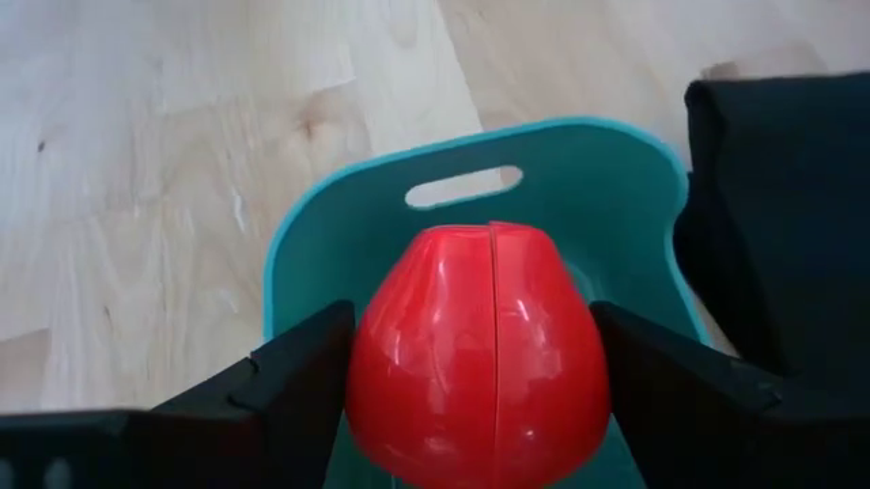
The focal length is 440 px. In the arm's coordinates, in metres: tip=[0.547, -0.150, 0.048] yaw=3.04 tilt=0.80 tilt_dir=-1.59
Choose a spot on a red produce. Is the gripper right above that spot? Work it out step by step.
Red produce: at (475, 355)
Going straight down, the gripper lands at: (479, 325)
Error right in the image ≈ -0.001 m
Error up in the image ≈ -0.013 m
Image right, in the arm's axes = (cos(yaw), sin(yaw)) = (cos(3.04), sin(3.04)) = (-0.995, 0.101)
Image up, in the arm's axes = (-sin(yaw), cos(yaw)) = (-0.101, -0.995)
Move = error right * image right + error up * image up = -0.001 * (-0.995, 0.101) + (-0.013) * (-0.101, -0.995) = (0.002, 0.013) m
Target = tip + move = (0.547, -0.150) + (0.002, 0.013) = (0.549, -0.137) m
Length of the move = sqrt(0.002^2 + 0.013^2) = 0.013 m
Lined up (within 0.02 m)? 0.013 < 0.02, so yes
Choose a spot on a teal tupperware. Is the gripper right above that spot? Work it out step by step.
Teal tupperware: at (345, 223)
Going straight down, the gripper lands at: (479, 325)
Error right in the image ≈ -0.034 m
Error up in the image ≈ 0.028 m
Image right, in the arm's axes = (cos(yaw), sin(yaw)) = (cos(3.04), sin(3.04)) = (-0.995, 0.101)
Image up, in the arm's axes = (-sin(yaw), cos(yaw)) = (-0.101, -0.995)
Move = error right * image right + error up * image up = -0.034 * (-0.995, 0.101) + 0.028 * (-0.101, -0.995) = (0.031, -0.031) m
Target = tip + move = (0.547, -0.150) + (0.031, -0.031) = (0.578, -0.181) m
Length of the move = sqrt(0.031^2 + (-0.031)^2) = 0.044 m
Lined up (within 0.02 m)? 0.044 >= 0.02, so no
